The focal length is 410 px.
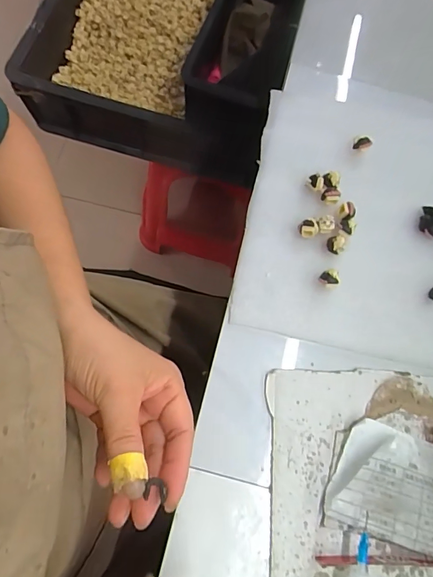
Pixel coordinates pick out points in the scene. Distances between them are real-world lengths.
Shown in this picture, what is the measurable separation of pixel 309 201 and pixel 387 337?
0.136 m

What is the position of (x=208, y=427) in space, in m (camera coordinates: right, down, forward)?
(-0.006, 0.104, 0.304)

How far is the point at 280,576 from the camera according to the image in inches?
10.75

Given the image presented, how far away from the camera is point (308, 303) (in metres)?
0.341

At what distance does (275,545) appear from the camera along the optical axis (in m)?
0.279

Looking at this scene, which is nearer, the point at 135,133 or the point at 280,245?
the point at 280,245

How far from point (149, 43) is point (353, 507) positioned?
0.827 m

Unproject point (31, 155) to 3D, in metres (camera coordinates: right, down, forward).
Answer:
(-0.153, -0.111, 0.338)

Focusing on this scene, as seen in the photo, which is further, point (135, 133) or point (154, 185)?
point (154, 185)

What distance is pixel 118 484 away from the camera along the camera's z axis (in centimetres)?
22.1

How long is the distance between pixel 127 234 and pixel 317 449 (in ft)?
3.360

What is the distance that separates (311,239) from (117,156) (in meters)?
0.876

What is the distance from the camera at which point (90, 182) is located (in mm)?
1170

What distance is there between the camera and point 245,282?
13.34 inches

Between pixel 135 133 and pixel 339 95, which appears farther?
pixel 135 133

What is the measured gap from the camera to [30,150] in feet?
1.112

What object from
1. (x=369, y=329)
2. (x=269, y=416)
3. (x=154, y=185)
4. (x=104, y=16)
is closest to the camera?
(x=269, y=416)

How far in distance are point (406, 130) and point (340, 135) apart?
76 millimetres

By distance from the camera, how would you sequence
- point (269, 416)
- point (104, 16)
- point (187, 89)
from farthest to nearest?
point (104, 16), point (187, 89), point (269, 416)

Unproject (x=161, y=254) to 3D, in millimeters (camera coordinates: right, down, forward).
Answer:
(-160, -98, 1179)

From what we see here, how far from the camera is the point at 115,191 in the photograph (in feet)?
3.842

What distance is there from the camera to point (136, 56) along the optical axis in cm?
76.0

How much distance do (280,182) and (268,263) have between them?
0.268 ft
